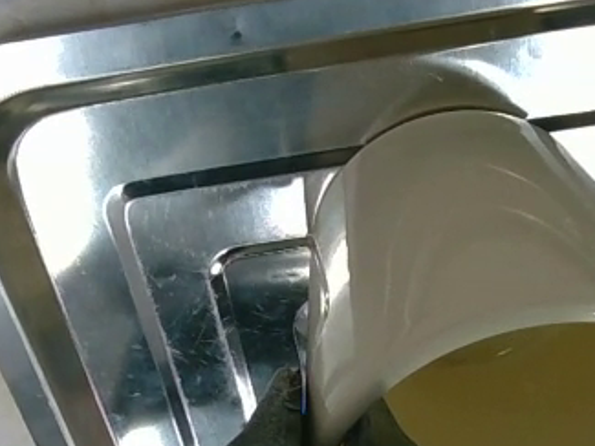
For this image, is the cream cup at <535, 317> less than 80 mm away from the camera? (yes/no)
No.
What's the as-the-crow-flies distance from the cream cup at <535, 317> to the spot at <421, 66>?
The spot at <421, 66> lies at a distance from the cream cup at <535, 317> of about 94 mm.
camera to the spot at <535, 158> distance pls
The spot at <535, 158> sits 159 mm from the camera.
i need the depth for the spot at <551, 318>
Measured from the camera, the spot at <551, 318> is 100 mm away.
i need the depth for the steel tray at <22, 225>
The distance from the camera to the steel tray at <22, 225> is 196 mm.
